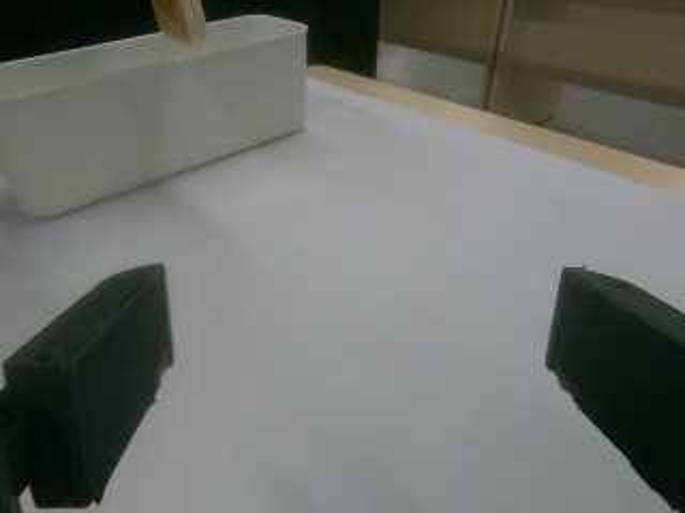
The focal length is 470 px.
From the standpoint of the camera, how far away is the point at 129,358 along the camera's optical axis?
0.242ft

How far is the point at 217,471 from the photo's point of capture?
0.627ft

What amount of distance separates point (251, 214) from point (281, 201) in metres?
0.027

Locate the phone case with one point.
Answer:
(178, 20)

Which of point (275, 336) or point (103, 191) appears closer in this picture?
point (275, 336)

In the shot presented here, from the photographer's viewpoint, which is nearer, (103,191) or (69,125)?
(69,125)

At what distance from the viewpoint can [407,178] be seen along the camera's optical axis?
0.385 meters

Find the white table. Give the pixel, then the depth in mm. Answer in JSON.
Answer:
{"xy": [377, 266], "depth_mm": 296}

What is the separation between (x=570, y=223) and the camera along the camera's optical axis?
332mm

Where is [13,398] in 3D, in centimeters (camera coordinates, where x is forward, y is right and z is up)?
(5.8, -4.3, -1.9)

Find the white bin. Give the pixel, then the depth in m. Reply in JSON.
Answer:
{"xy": [129, 101], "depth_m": 0.335}

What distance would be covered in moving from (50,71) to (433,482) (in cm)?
42.5

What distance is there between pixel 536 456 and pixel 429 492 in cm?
4.9

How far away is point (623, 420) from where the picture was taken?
8.5cm

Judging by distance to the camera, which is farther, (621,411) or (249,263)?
(249,263)

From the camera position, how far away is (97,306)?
7.2cm

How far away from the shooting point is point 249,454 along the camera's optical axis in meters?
0.197

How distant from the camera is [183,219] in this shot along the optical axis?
34.1 centimetres

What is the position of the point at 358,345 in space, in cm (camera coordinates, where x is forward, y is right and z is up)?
(24.6, 0.8, -4.7)

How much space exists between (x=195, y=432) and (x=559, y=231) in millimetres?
262
